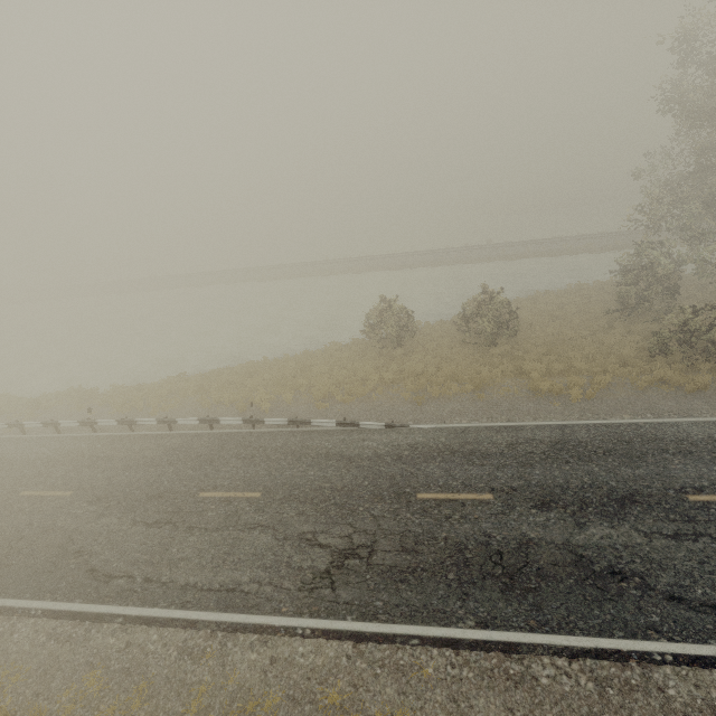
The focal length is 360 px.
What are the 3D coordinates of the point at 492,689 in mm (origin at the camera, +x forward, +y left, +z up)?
(7047, -2654, -6529)

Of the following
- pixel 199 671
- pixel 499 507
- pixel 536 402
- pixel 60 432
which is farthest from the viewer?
pixel 60 432

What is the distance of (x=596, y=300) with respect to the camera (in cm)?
2406

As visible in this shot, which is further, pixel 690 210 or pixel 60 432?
pixel 690 210

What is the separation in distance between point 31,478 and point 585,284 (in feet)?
110

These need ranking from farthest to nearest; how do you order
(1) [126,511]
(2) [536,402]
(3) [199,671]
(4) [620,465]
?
(2) [536,402] > (1) [126,511] > (4) [620,465] > (3) [199,671]

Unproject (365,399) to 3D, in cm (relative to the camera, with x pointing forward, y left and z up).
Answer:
(1680, -34, -197)

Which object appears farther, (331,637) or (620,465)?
(620,465)

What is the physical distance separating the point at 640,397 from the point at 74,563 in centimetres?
2062

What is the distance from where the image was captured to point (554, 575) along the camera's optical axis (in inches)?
337

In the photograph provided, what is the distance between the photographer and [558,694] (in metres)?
6.87

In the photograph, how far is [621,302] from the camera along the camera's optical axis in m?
20.1

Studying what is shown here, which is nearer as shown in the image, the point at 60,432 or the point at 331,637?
the point at 331,637

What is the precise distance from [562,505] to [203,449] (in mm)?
12940

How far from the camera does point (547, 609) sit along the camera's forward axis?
26.2 ft

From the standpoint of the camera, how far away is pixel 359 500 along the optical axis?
36.8 feet

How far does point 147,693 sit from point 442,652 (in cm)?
641

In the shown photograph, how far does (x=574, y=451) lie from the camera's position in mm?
11984

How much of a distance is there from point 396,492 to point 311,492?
279 centimetres
